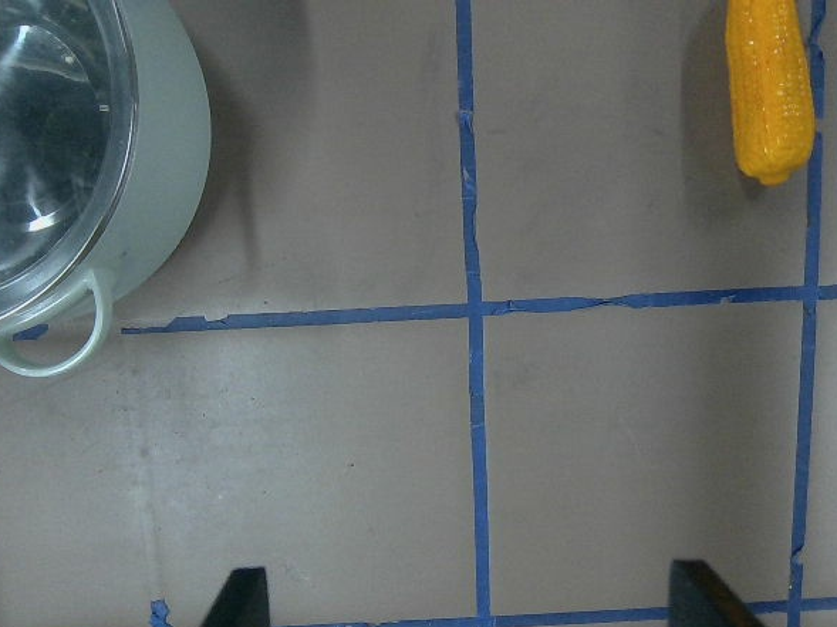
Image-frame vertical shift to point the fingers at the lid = Up
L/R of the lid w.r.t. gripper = Left
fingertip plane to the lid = 0.24 m
